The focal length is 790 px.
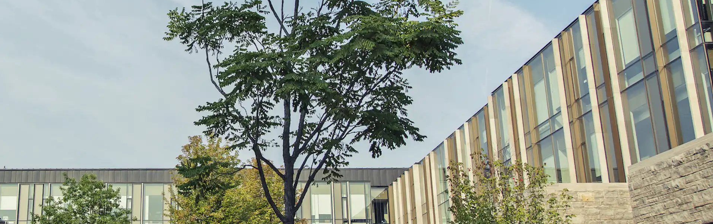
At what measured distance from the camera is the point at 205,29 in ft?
64.7

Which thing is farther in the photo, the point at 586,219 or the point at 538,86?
the point at 538,86

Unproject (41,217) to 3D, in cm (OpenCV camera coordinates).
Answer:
(-1823, 608, 4579)

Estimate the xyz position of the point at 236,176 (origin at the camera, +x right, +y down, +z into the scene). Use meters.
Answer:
(-7.23, 3.92, 47.88)

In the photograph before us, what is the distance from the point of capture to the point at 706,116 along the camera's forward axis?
23.2 metres

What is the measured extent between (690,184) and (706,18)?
514 cm

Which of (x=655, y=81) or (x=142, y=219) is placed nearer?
(x=655, y=81)

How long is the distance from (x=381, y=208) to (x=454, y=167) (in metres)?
39.6

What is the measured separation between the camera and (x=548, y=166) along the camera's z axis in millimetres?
33067

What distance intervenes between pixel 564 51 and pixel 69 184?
3485cm

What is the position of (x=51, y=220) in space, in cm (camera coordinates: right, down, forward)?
(-1774, 627, 4592)

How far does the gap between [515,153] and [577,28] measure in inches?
302

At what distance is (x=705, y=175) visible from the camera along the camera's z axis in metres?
21.5

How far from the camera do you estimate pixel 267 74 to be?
61.2 feet

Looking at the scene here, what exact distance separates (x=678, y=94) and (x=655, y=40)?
215 cm

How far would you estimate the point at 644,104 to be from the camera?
2642cm

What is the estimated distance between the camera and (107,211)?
153ft

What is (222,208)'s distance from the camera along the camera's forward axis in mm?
40351

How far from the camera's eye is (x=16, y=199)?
64.2 meters

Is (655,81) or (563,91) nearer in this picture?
(655,81)

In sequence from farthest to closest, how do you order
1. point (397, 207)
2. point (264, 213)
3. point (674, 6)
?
point (397, 207) → point (264, 213) → point (674, 6)

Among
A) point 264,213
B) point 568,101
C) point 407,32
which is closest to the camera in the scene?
point 407,32

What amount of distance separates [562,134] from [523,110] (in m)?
4.29
